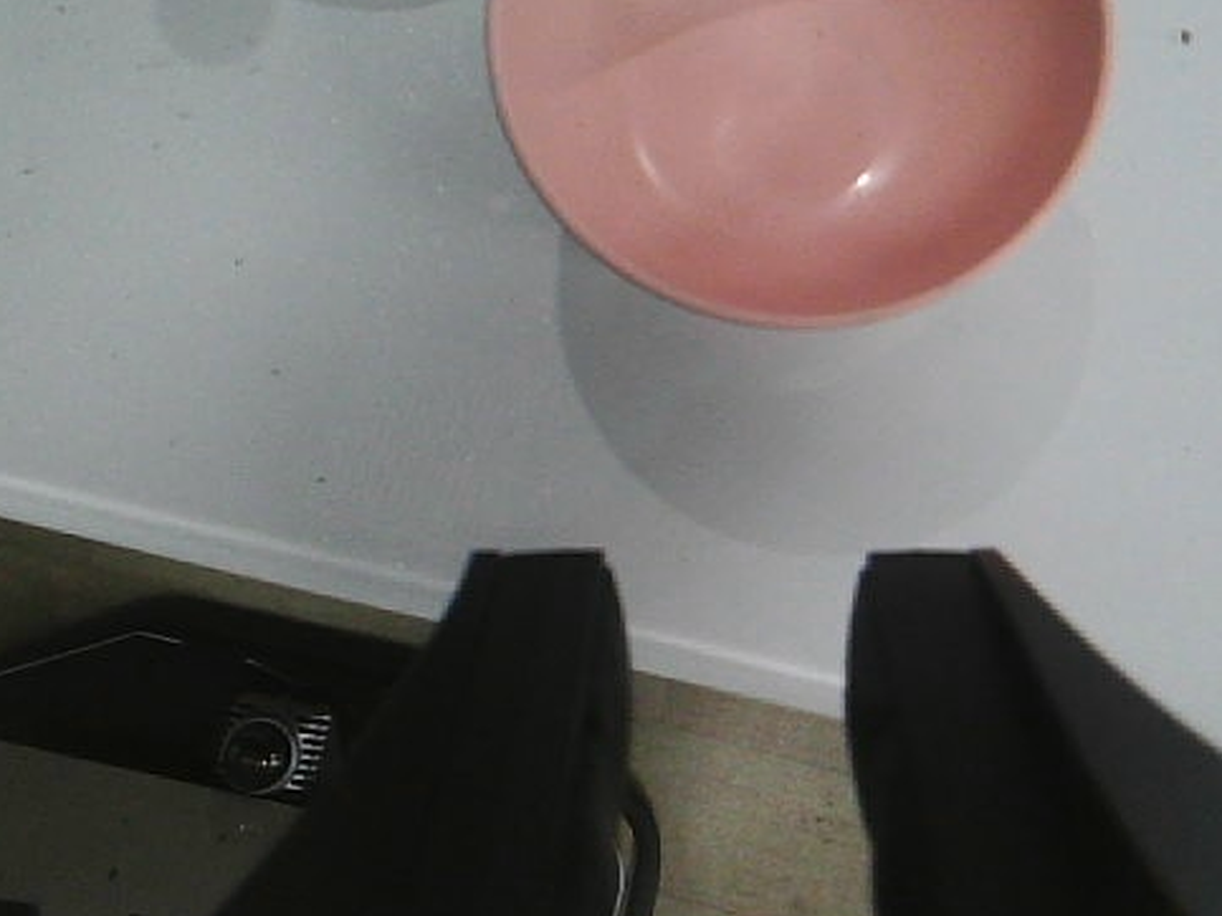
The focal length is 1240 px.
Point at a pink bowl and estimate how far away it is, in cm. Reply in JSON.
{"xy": [798, 29], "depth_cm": 31.8}
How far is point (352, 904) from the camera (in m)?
0.070
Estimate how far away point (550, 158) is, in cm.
27.2
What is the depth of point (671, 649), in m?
0.302
